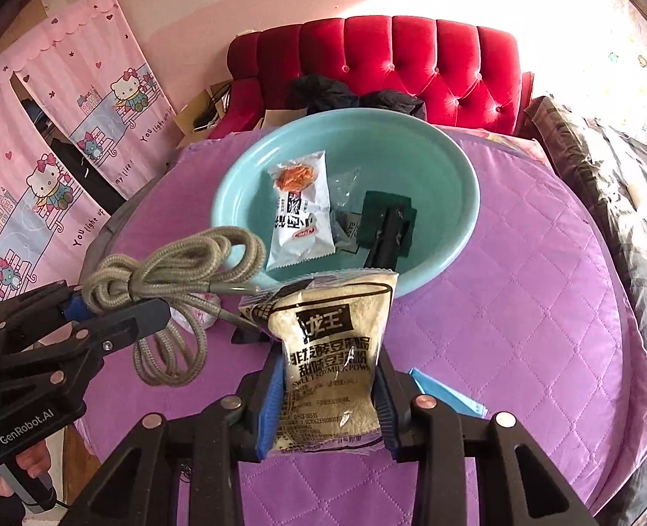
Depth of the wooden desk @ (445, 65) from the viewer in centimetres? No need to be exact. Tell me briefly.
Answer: I can't see the wooden desk here.
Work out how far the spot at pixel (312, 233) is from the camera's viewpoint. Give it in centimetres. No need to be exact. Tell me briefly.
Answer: Close to 27 centimetres.
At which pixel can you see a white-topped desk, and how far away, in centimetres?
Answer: I can't answer that: there isn't a white-topped desk in the photo.
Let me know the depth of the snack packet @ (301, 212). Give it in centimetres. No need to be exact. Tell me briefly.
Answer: Estimated at 28 centimetres.
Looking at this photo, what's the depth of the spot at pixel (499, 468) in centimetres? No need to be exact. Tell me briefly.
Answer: Depth: 4 centimetres.
